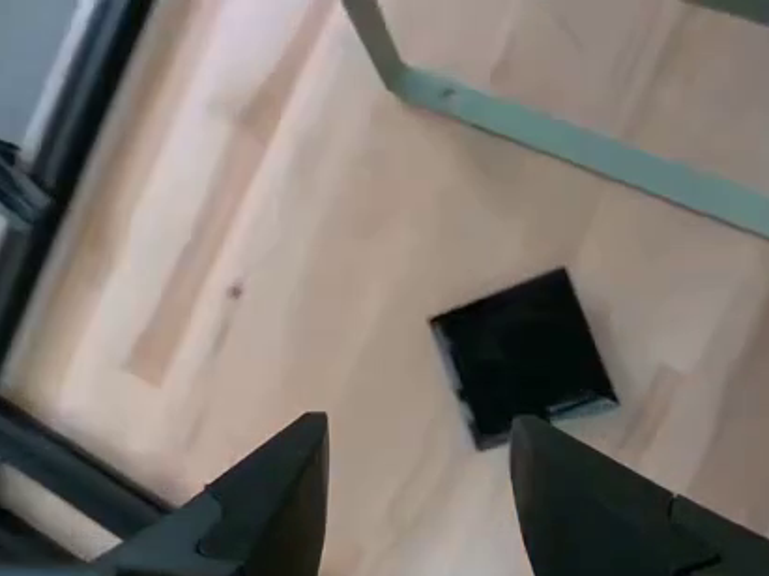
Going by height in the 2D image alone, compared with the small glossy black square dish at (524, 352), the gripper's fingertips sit lower.
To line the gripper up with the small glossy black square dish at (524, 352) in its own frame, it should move 5 centimetres right and 4 centimetres down.
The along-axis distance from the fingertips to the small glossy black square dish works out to 15 centimetres.
